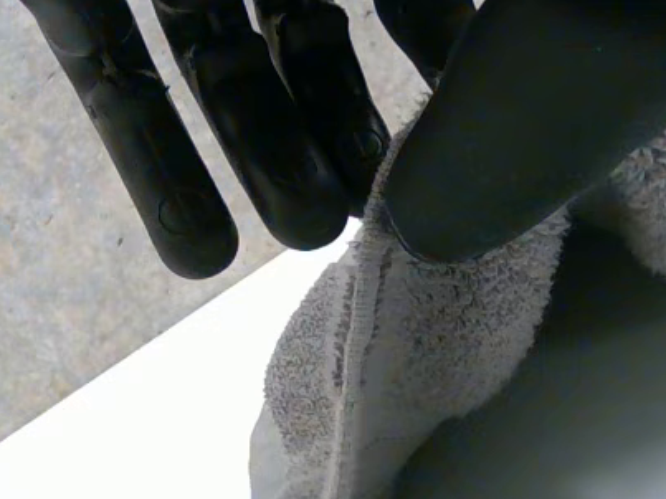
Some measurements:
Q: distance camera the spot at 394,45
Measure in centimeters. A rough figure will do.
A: About 71 cm
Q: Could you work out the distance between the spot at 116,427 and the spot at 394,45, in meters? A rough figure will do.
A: About 0.47 m
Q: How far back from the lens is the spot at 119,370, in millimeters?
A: About 630 mm
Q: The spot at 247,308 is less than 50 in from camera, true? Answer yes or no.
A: Yes
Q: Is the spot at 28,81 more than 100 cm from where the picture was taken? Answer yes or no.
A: No
